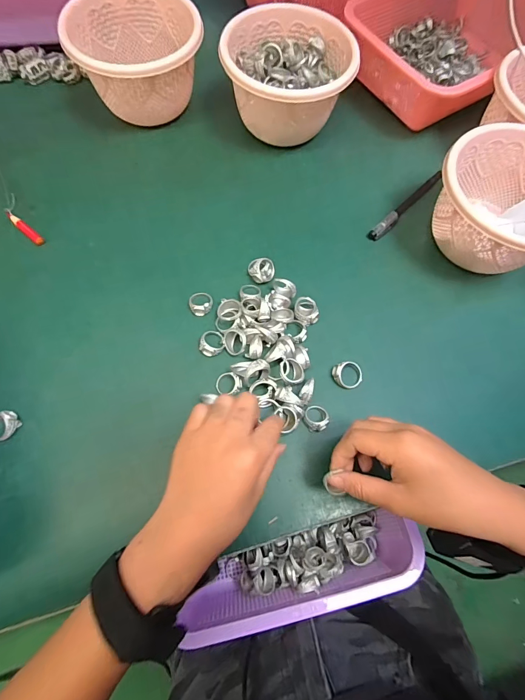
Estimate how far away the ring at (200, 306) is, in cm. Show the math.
Edges: (188, 304), (213, 304)
Real span parallel to the image plane ≈ 2.6 cm
Apparent span = 213 - 188 = 25 px
Focal length ≈ 350 px
Distance from the camera = focal length * real span / apparent span = 350 * 2.6 / 25 = 36.4 cm
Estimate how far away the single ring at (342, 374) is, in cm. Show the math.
Edges: (331, 375), (362, 375)
Real span parallel to the image plane ≈ 3.1 cm
Apparent span = 362 - 331 = 31 px
Distance from the camera = focal length * real span / apparent span = 350 * 3.1 / 31 = 35.0 cm
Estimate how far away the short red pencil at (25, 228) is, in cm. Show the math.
Edges: (6, 211), (43, 244)
Real span parallel to the image plane ≈ 5.4 cm
Apparent span = sqrt((43 - 6)^2 + (244 - 211)^2) = 50 px
Distance from the camera = focal length * real span / apparent span = 350 * 5.4 / 50 = 37.8 cm
